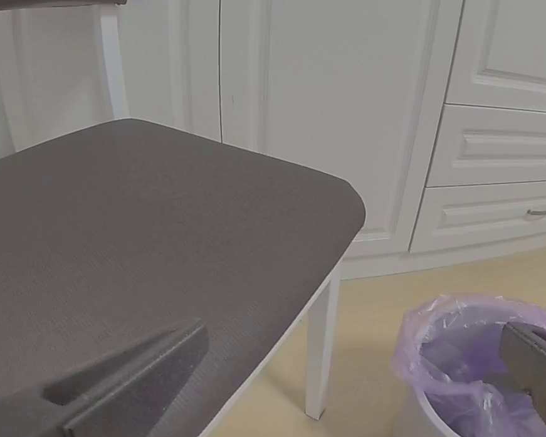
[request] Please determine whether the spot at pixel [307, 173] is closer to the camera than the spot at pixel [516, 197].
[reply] Yes
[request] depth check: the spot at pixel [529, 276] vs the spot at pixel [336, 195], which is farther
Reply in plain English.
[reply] Looks like the spot at pixel [529, 276].
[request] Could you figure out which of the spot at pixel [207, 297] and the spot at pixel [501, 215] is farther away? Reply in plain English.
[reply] The spot at pixel [501, 215].
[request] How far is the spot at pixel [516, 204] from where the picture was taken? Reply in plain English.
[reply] I'd estimate 67.3 cm.
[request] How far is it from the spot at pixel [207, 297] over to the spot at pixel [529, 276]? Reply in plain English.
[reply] They're about 92.0 cm apart.
